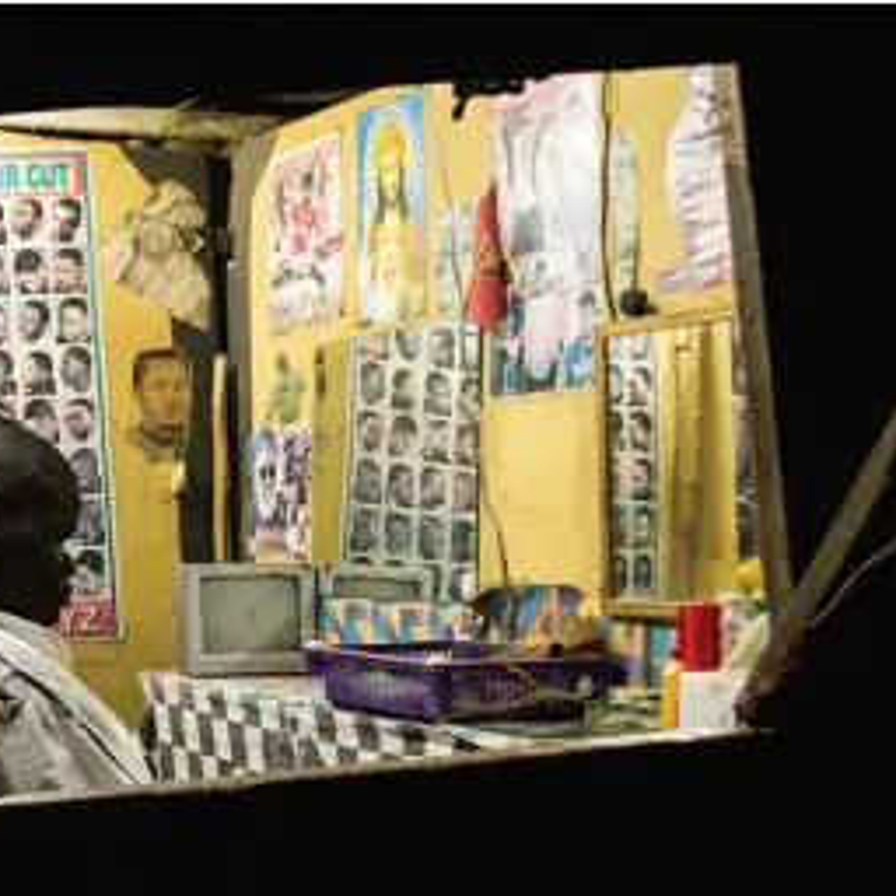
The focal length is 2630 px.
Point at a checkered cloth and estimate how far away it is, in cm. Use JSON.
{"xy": [271, 729], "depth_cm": 405.0}
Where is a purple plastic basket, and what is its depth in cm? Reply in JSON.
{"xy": [456, 680], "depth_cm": 361.1}
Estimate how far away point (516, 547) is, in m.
4.18
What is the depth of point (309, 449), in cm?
473.2
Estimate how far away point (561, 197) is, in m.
4.04
